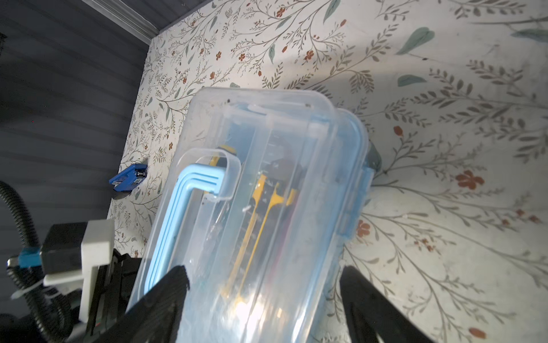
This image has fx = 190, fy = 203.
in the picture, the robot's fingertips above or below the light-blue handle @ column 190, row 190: below
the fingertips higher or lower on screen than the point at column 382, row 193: lower
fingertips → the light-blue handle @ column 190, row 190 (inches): 3.6
